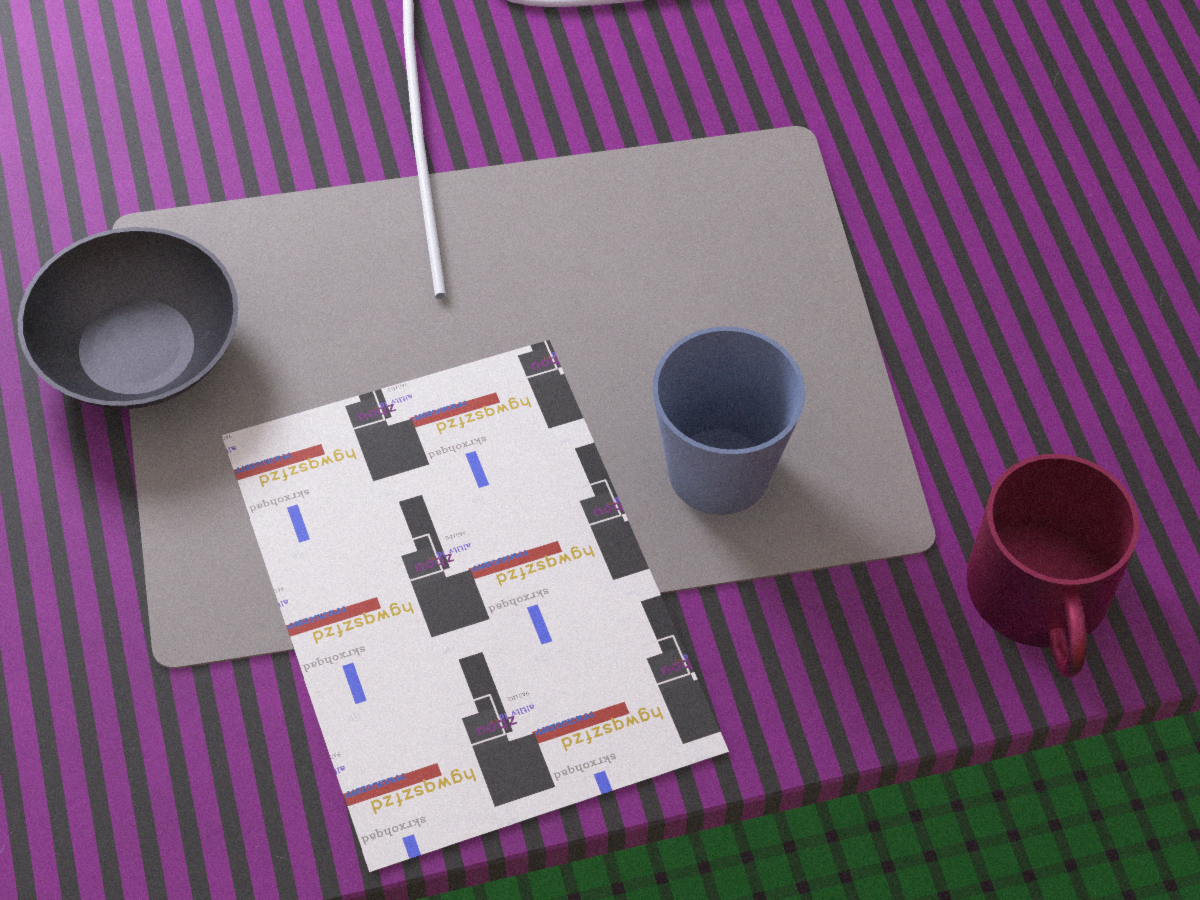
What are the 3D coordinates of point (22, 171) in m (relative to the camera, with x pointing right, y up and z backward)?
(-0.375, 0.181, -1.517)

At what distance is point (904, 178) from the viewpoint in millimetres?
1530

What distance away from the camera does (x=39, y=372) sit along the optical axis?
1386 mm

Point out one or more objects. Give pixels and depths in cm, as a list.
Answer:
- bowl (128, 317): 145.0 cm
- mug (1052, 539): 138.2 cm

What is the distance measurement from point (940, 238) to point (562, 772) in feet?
1.465

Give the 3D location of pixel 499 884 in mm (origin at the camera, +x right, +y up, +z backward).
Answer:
(-95, -410, -2207)

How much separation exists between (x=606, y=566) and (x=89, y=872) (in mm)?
339

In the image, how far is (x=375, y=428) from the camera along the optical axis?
4.644ft

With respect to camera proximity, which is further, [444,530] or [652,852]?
[652,852]

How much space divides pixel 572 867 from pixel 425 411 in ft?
2.960

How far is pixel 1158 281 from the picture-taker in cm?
149.0

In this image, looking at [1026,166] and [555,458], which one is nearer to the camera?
[555,458]

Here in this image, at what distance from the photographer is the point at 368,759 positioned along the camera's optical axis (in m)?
1.300

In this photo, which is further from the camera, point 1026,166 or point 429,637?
point 1026,166

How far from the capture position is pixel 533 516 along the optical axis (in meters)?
1.385

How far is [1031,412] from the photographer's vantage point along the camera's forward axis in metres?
1.435

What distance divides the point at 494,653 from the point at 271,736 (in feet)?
0.440

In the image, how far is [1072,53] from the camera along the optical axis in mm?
1591
